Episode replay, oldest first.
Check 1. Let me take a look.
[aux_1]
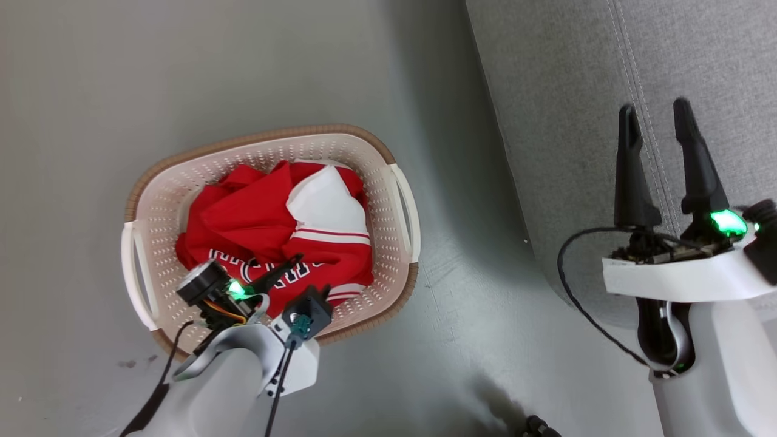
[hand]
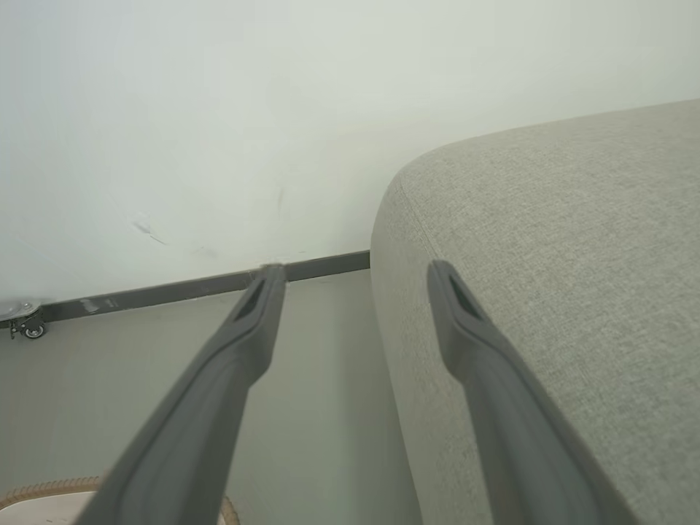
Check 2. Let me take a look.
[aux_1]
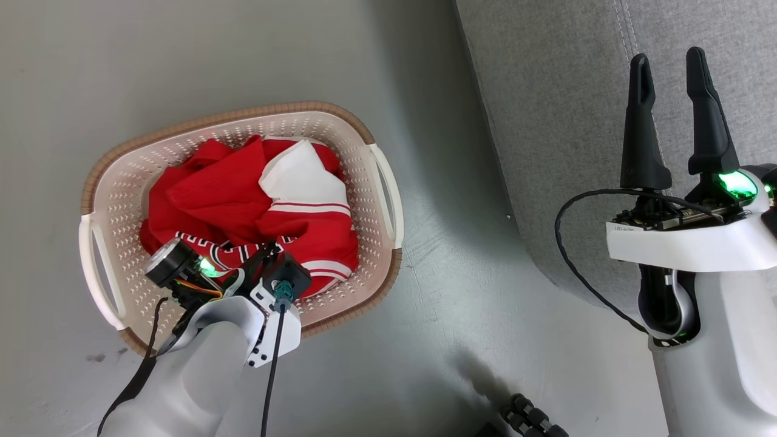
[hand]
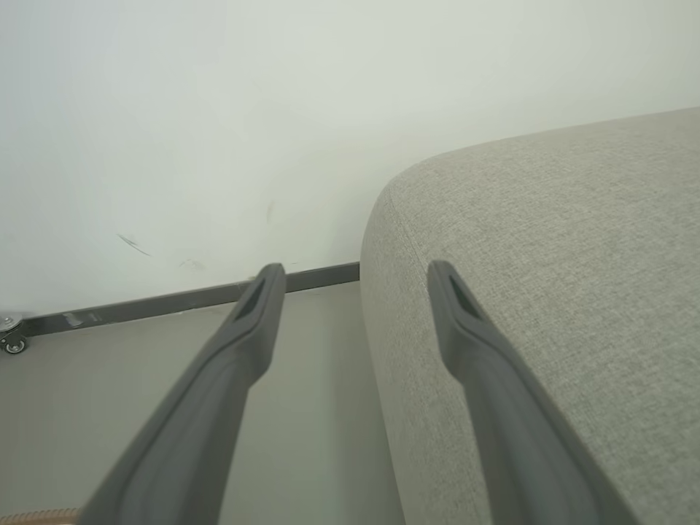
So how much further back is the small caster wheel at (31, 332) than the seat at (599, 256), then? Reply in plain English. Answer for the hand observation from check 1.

by 0.561 m

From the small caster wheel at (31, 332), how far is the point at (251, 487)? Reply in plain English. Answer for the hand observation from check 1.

Approximately 0.650 m.

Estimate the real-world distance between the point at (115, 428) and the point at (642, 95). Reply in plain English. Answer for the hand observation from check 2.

Straight line: 1.046 m.

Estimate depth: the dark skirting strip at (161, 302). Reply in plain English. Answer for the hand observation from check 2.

Approximately 0.768 m.

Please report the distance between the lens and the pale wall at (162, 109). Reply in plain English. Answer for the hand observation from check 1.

Looks like 0.572 m.

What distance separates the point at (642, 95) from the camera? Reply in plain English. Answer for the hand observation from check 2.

0.622 m, roughly.

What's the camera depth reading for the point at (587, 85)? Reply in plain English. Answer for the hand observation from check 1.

The camera is 0.621 m from the point at (587, 85).

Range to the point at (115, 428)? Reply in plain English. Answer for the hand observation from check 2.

About 0.568 m from the camera.

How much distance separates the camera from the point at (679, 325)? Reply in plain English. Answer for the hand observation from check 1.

I'd say 0.156 m.

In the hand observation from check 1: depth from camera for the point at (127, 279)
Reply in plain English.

Its depth is about 0.772 m.

